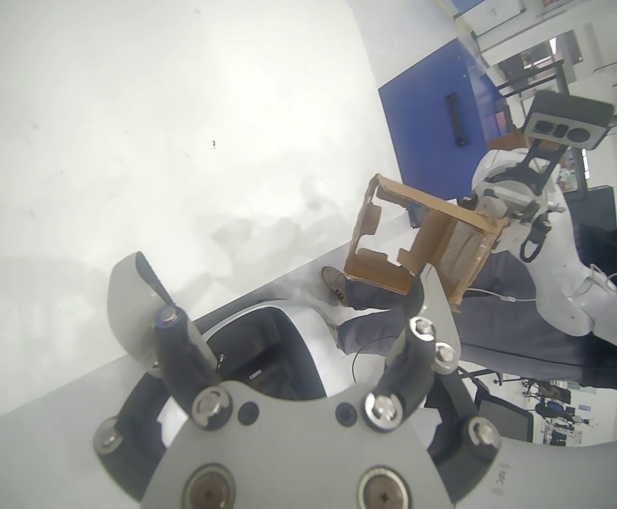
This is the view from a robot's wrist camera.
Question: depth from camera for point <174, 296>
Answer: 26.8 centimetres

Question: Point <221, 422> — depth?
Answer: 5.7 centimetres

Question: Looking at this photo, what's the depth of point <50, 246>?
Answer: 20.3 centimetres

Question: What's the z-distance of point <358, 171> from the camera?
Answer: 52.1 centimetres

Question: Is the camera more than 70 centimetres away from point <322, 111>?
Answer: no

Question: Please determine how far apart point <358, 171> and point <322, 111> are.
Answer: 14.7 centimetres

